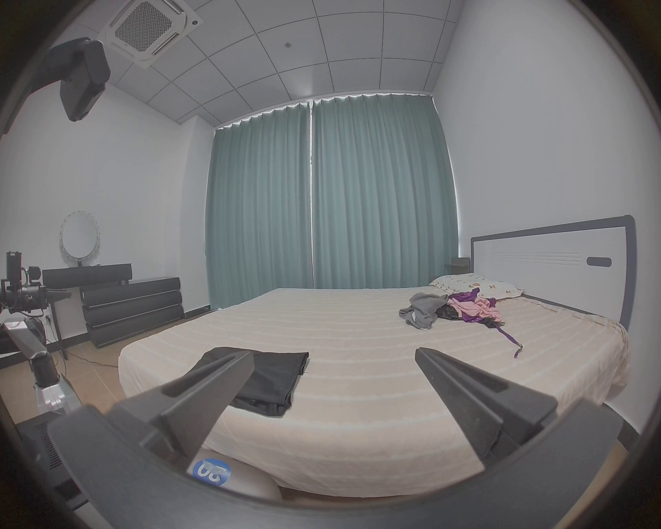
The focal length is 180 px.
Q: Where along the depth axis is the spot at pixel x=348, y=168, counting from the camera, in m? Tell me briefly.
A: 1.92 metres.
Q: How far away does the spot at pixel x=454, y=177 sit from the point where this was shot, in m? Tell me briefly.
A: 1.70 metres.
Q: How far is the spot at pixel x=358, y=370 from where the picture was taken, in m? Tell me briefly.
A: About 0.45 metres from the camera.
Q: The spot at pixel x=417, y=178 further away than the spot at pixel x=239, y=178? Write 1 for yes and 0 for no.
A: 0
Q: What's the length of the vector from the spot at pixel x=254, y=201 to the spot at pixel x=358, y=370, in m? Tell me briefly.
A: Looks like 2.30 metres.
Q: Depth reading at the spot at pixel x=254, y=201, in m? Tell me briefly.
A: Estimated at 2.16 metres.
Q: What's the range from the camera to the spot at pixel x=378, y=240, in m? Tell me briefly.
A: Maybe 1.93 metres.
